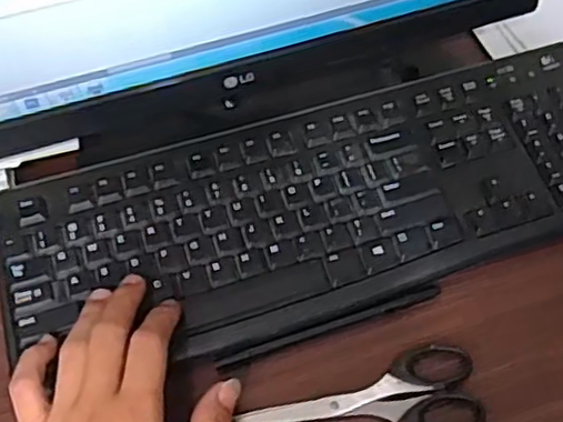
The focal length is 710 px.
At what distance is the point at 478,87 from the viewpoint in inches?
20.55

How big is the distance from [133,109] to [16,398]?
0.237m

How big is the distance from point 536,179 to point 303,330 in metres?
0.192

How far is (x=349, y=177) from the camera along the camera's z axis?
19.01 inches

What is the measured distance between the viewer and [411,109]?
1.675 feet

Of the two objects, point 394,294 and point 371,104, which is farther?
point 371,104

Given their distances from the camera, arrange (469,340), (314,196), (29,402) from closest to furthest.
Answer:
(29,402) < (469,340) < (314,196)

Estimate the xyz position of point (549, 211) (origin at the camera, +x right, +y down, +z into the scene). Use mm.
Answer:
(179, 0, 463)

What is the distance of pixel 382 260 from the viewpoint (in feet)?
1.477

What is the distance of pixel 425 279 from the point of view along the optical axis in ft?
1.473

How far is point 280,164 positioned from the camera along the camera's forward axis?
491 mm

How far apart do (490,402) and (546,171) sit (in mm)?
170

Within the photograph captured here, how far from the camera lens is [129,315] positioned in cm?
40.7

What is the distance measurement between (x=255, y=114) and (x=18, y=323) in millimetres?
229

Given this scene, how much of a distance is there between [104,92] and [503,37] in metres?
0.334

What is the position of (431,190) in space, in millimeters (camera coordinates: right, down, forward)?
(102, -14, 477)

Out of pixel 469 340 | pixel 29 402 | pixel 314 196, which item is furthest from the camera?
pixel 314 196

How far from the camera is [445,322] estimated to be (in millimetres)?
435

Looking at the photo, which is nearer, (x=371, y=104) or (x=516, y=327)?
(x=516, y=327)

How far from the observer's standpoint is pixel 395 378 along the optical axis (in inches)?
16.45

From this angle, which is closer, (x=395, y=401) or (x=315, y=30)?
(x=395, y=401)

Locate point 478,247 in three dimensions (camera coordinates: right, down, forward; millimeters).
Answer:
(129, 24, 457)
